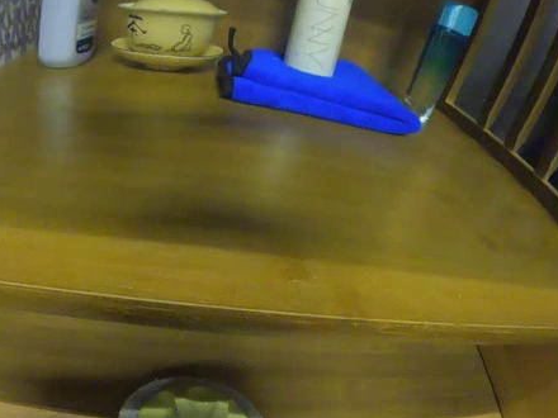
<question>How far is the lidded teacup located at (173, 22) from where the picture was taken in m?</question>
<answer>Approximately 0.265 m</answer>
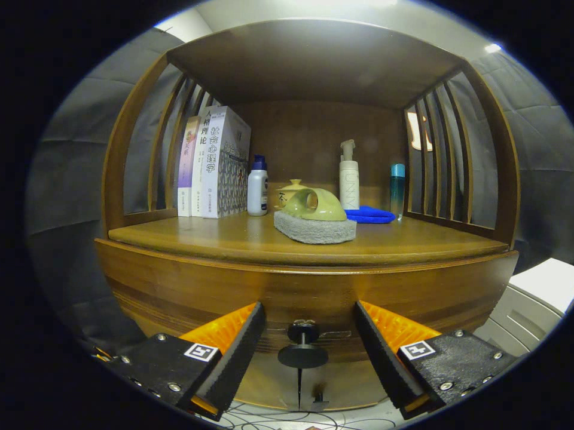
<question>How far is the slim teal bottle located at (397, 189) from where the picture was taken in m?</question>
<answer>Approximately 0.384 m</answer>
